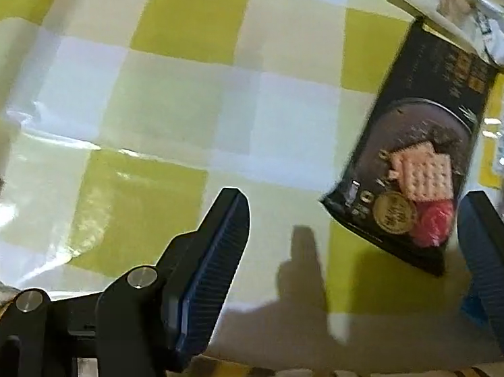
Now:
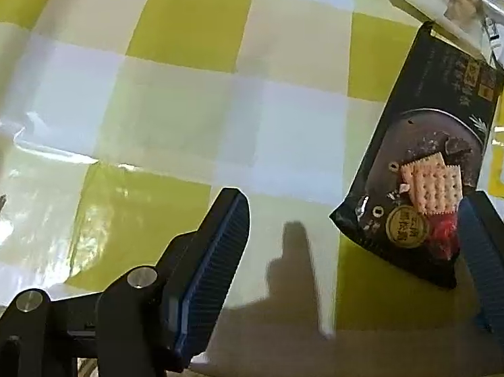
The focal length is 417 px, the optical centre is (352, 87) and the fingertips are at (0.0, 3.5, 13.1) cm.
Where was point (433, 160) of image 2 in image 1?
[422, 148]
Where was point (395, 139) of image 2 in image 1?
[384, 128]
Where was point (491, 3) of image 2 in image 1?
out of view
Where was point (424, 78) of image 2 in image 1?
[415, 70]
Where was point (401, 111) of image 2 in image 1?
[391, 101]
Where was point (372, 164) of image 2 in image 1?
[361, 152]
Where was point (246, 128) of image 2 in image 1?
[242, 117]
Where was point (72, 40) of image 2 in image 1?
[78, 34]
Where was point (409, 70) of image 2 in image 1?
[401, 63]
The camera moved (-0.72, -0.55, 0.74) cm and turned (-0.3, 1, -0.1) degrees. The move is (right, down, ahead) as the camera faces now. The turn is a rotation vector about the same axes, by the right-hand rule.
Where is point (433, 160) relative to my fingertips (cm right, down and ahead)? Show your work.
Same point in image 1: (422, 148)
Lens distortion: small
With the camera's turn undone = (422, 148) rotated by (0.3, -1, 0.1) degrees = (414, 146)
Shift in x = 414 - 433 = -19 px
Pixels from centre = 414 - 352 = 62 px
Depth = (focal length * move right - pixels from centre * move ahead) / shift = (417 * (-0.72) - 62 * 0.74) / (-19) = (-300.24 - 45.88) / (-19) = -346.12 / (-19) = 18.2 cm
Right of the camera ≈ 3.7 cm
Down from the camera ≈ 3.3 cm
From the fingertips = (right, down, depth) - fingertips = (3.7, 3.3, 18.2) - (0.0, 3.5, 13.1) = (3.7, -0.2, 5.1) cm
Would the fingertips close on that exact spot? no
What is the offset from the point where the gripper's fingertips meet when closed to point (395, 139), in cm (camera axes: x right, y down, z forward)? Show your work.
Same point in image 1: (384, 128)
Lens distortion: small
With the camera's turn undone = (384, 128) rotated by (0.3, -1, 0.1) degrees = (377, 126)
Shift in x = 377 - 395 = -18 px
Pixels from centre = 377 - 352 = 25 px
Depth = (focal length * move right - pixels from centre * move ahead) / shift = (417 * (-0.72) - 25 * 0.74) / (-18) = (-300.24 - 18.5) / (-18) = -318.74 / (-18) = 17.7 cm
Right of the camera = (x - centre x) * depth / focal length = (395 - 352) * 17.7 / 417 = 1.8 cm
Down from the camera = (y - centre y) * depth / focal length = (139 - 87) * 17.7 / 417 = 2.2 cm
From the fingertips = (right, down, depth) - fingertips = (1.8, 2.2, 17.7) - (0.0, 3.5, 13.1) = (1.8, -1.3, 4.6) cm
Would the fingertips close on that exact spot? no
